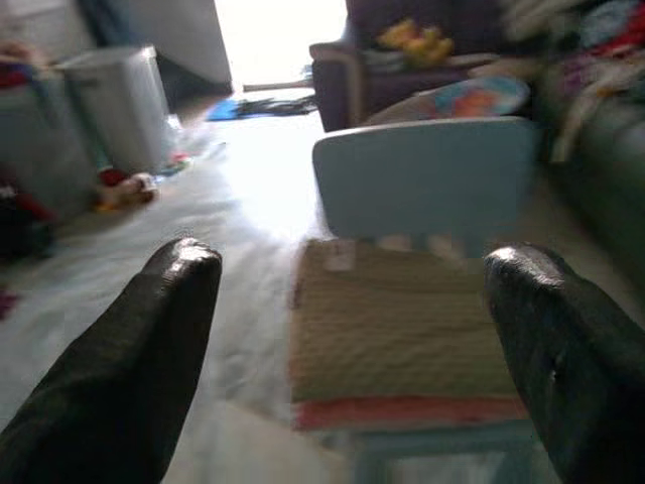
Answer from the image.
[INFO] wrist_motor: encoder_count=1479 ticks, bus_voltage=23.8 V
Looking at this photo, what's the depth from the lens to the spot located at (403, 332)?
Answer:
62.4 cm
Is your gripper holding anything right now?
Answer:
No, the two dark fingers are open with nothing gripped between them.
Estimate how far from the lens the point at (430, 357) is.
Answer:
59.5 cm
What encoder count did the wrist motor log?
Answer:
The wrist motor logged an encoder count of 1479 ticks.
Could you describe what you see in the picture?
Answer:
It's a blurry view of a cluttered living room, with two dark gripper fingers in front of a small light-blue chair that has folded fabric on its seat, sofas behind it, and bright light coming in at the back.
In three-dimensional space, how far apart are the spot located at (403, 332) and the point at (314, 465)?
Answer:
45.6 cm
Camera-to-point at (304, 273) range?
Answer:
71.3 cm
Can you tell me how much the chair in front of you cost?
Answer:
I can't tell what the chair cost just from looking at it.
